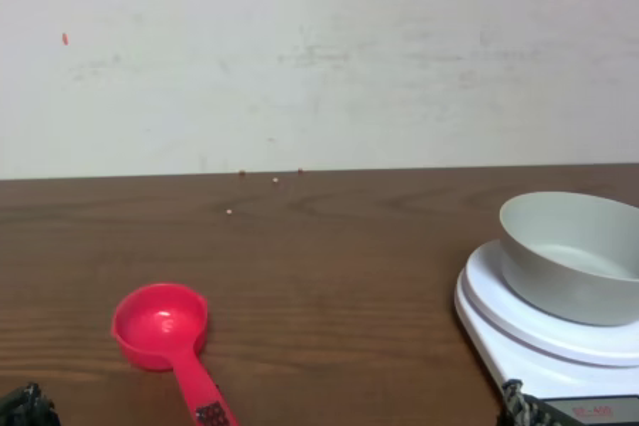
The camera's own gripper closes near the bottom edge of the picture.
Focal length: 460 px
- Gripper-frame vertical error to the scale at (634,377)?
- down by 11.9 centimetres
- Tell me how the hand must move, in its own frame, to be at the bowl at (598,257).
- right by 24.7 centimetres / down by 8.5 centimetres / forward by 24.7 centimetres
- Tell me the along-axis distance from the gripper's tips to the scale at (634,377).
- 15.0 centimetres
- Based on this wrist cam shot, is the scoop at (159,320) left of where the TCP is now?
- yes
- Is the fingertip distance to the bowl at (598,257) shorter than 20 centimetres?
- no
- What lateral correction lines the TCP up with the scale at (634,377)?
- right by 21.9 centimetres
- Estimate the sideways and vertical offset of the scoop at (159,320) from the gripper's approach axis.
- left by 8.9 centimetres / down by 12.3 centimetres
